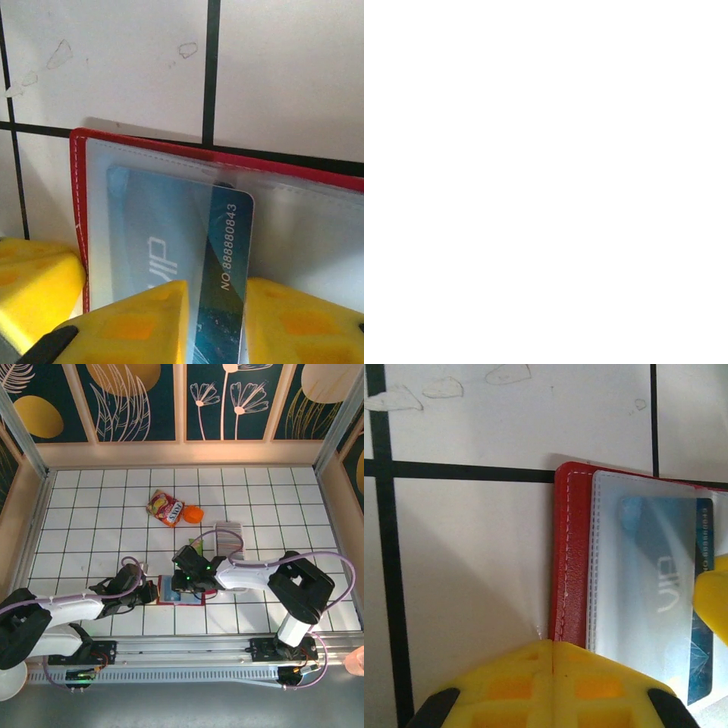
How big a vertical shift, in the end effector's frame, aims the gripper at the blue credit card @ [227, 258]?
Up by 0.5 inches
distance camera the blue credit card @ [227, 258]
3.5 inches
